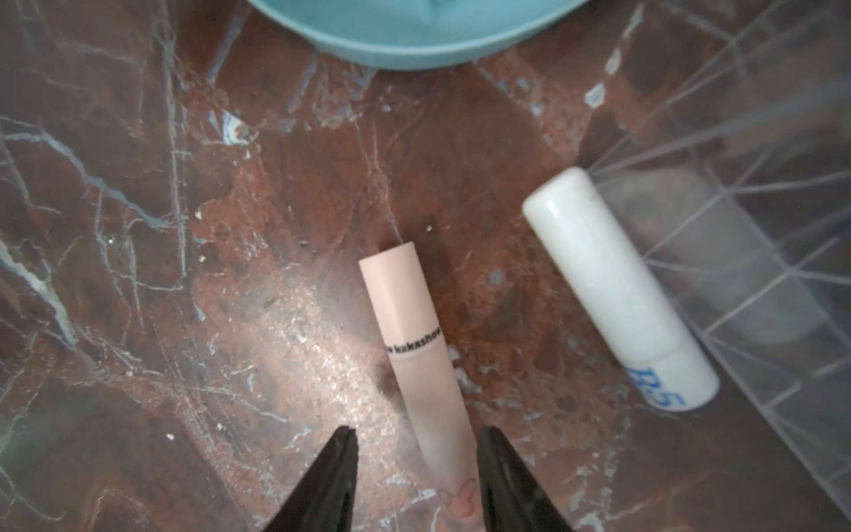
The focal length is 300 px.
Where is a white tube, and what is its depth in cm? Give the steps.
Pixel: (580, 233)
Endpoints: (547, 182), (694, 408)
Apparent size = √((694 − 547)² + (408 − 182)²) = 270 px
Actual size ≈ 6.9 cm
Distance from the camera = focal length × actual size / apparent size = 300 × 6.9 / 270 = 7.7 cm
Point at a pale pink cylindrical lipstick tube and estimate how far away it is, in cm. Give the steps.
Pixel: (391, 270)
Endpoints: (402, 394), (455, 376)
Apparent size = √((455 − 402)² + (394 − 376)²) = 56 px
Actual size ≈ 1.8 cm
Distance from the camera = focal length × actual size / apparent size = 300 × 1.8 / 56 = 9.6 cm
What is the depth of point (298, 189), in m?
0.107
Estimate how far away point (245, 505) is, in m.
0.130
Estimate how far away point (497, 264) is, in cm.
10.0
